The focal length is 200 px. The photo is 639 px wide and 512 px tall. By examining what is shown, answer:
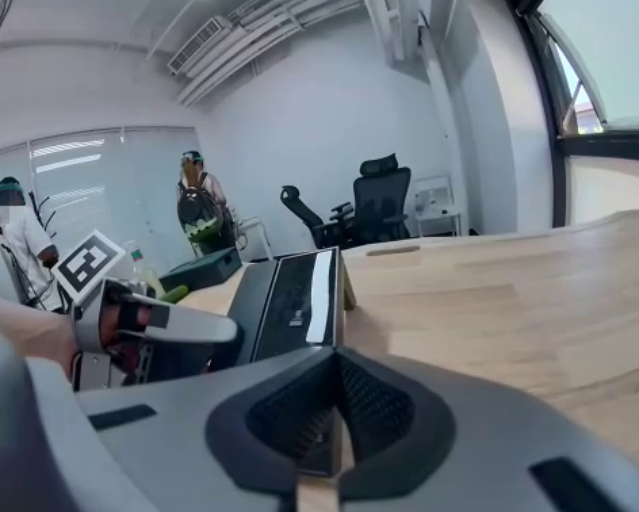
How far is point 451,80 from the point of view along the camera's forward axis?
3.794 feet

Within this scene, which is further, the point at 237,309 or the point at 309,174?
the point at 309,174

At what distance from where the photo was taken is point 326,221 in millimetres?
2427

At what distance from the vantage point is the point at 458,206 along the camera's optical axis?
57.87 inches

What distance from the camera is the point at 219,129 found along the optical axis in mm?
2487

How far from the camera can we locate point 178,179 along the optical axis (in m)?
2.262

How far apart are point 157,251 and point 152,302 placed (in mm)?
2579

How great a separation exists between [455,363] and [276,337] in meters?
0.153

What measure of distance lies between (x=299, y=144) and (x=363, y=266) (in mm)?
2257

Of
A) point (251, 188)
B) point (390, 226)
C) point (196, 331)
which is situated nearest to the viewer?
point (196, 331)

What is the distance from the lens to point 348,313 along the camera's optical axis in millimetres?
262

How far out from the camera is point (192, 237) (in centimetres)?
146.9

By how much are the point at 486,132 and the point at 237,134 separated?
2.773m

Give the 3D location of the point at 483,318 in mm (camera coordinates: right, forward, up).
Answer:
(168, 170, -67)

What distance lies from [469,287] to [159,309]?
325 mm

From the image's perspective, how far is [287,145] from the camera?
2244mm

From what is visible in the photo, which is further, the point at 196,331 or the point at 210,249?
the point at 210,249

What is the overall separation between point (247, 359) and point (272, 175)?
2619mm

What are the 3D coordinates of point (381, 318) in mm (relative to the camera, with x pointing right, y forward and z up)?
(72, 231, -76)

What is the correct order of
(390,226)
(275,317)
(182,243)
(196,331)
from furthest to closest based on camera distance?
(182,243)
(390,226)
(275,317)
(196,331)

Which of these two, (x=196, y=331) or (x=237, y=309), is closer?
(x=196, y=331)

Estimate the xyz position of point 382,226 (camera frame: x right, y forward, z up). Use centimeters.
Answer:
(48.0, 150.3, 22.2)

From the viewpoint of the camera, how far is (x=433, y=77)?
44.12 inches
